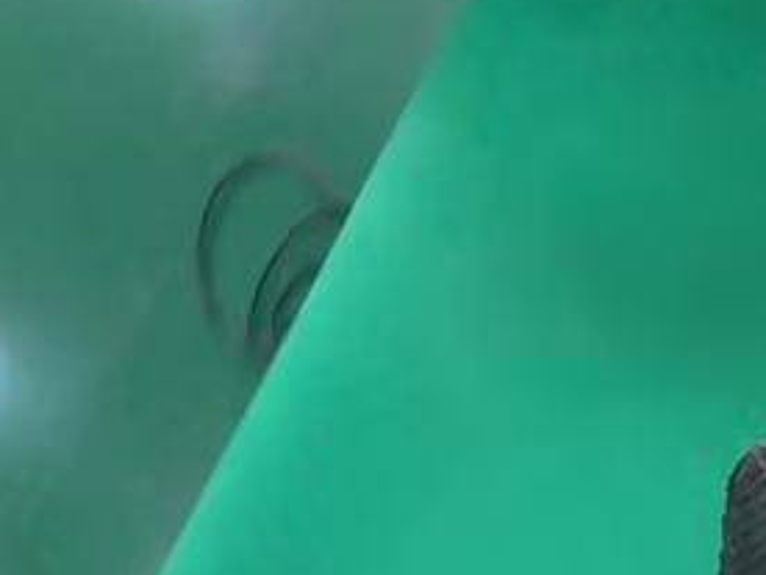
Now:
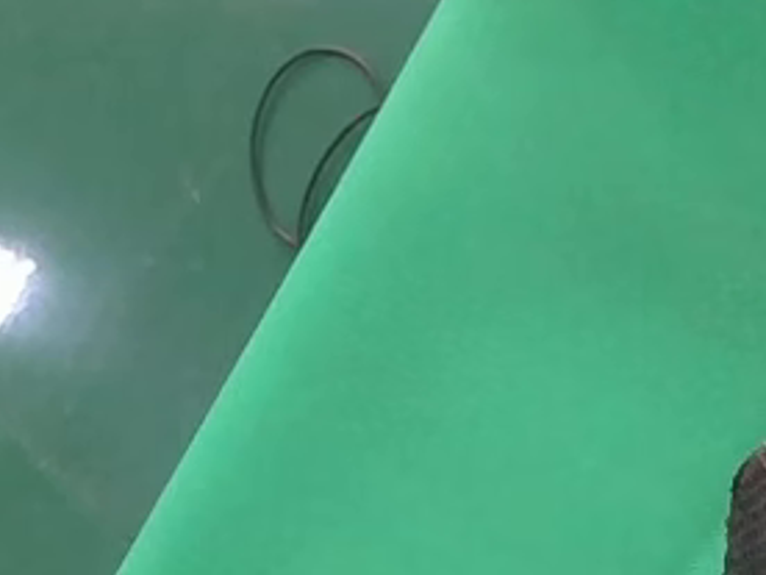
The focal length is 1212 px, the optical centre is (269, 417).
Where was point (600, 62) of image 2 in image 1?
[539, 212]
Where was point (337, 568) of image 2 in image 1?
out of view
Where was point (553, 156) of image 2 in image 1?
[497, 304]
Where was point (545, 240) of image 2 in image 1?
[492, 386]
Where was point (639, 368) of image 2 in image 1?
[588, 513]
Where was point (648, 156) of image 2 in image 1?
[588, 305]
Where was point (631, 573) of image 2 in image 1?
out of view
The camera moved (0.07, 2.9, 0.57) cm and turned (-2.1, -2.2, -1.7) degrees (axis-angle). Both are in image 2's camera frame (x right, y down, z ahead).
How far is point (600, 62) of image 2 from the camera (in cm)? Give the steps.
Same point in image 1: (539, 212)
Lens distortion: small
With the camera's turn undone = (539, 212) rotated by (2.1, 2.2, 1.7) degrees = (597, 173)
Shift in y = 173 - 62 = 111 px
Pixels from centre = 173 - 417 = -244 px
Depth = (focal length * move down - pixels from centre * move ahead) / shift = (1212 * 2.9 - (-244) * 0.57) / 111 = (3514.8 - (-139.08)) / 111 = 3653.88 / 111 = 32.9 cm
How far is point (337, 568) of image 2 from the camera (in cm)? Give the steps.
Same point in image 1: out of view, so can't triangulate
Depth by eye ~ 34.2 cm
